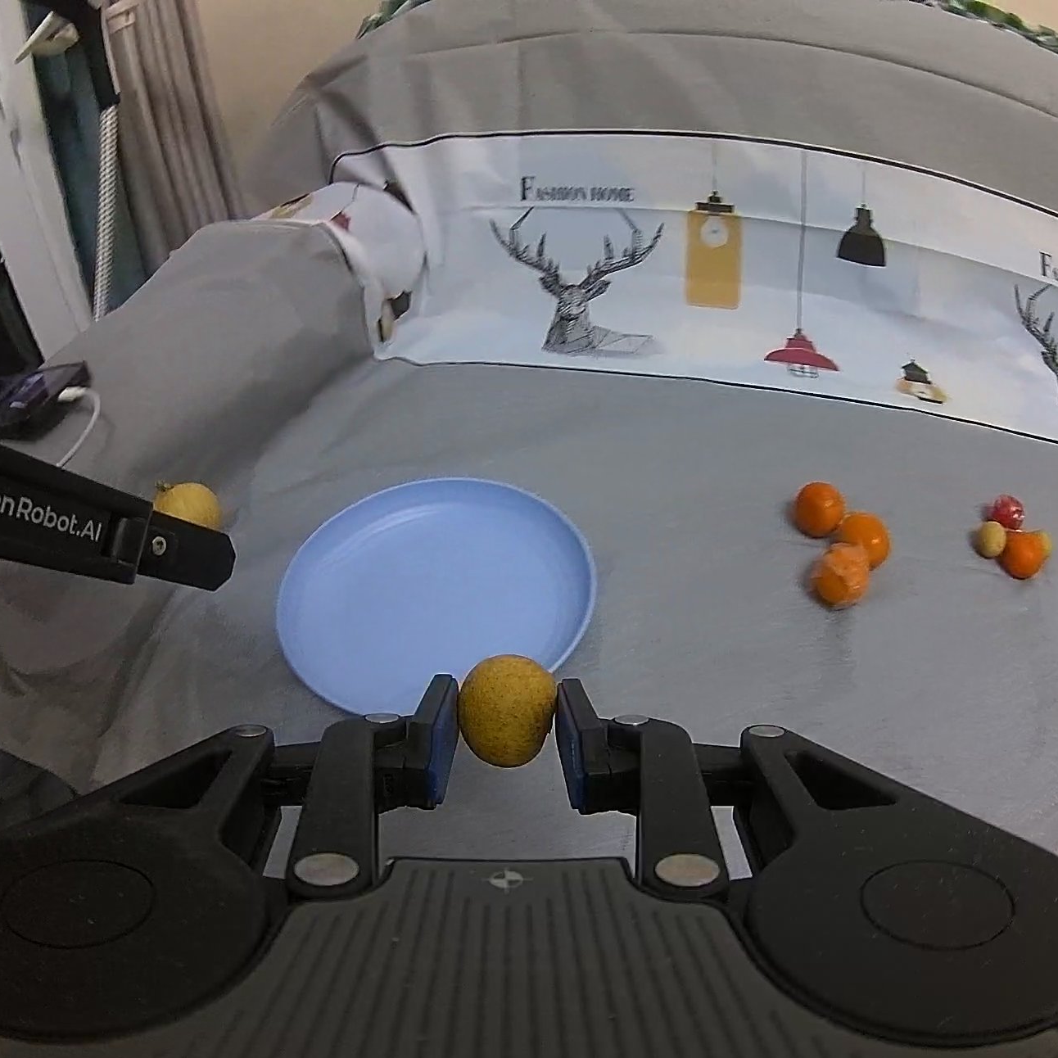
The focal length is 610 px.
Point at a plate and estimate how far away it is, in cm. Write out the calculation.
Position in the image: (431, 578)
Edge pixels: (278, 637), (587, 544)
Size in the image = √((587 - 278)² + (637 - 544)²) = 323 px
True size ≈ 20.0 cm
Depth = focal length × true size / size in the image = 610 × 20.0 / 323 = 37.8 cm
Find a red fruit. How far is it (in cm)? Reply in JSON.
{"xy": [1008, 512], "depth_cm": 36.9}
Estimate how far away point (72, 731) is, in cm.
28.6
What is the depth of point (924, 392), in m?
0.514
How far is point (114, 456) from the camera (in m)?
0.331
